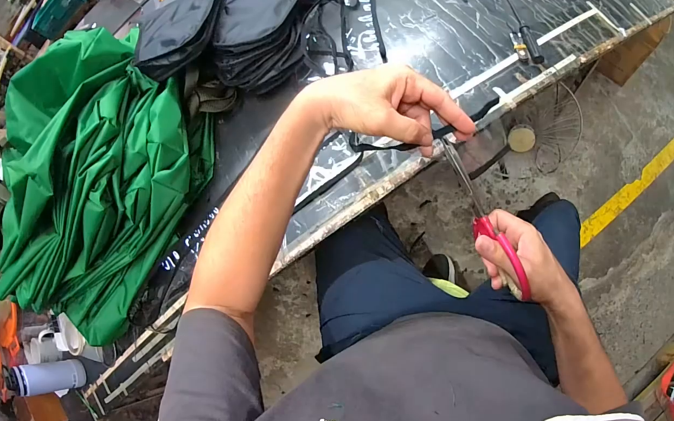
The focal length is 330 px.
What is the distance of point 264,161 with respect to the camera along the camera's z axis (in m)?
0.320

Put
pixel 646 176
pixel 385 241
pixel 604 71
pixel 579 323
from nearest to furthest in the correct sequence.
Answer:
pixel 579 323
pixel 385 241
pixel 646 176
pixel 604 71

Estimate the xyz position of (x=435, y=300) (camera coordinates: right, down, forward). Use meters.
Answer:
(0.163, 0.153, 0.530)

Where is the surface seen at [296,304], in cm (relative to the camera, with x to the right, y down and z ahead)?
(-17.0, 37.4, 131.1)

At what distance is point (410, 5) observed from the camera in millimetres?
584

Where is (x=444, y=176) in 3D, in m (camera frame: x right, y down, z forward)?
(0.407, -0.132, 1.229)

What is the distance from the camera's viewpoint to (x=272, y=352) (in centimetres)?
131.5

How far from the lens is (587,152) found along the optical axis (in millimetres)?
1095

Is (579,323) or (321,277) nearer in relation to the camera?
(579,323)

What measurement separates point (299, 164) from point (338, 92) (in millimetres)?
81

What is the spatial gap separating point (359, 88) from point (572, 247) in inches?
20.72

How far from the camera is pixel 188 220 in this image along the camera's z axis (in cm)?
61.3

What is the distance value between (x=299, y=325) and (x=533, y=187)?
108.9 cm

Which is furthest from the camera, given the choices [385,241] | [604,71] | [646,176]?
[604,71]

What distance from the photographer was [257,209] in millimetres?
325

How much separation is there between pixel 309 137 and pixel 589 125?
140.2 centimetres

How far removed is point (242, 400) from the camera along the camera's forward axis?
9.99 inches

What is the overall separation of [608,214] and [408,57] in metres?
1.097

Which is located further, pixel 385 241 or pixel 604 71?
pixel 604 71

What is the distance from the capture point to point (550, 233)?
56.0cm

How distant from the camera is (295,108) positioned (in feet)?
1.035

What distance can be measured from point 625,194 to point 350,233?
121.9cm

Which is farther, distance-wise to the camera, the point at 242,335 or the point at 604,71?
the point at 604,71
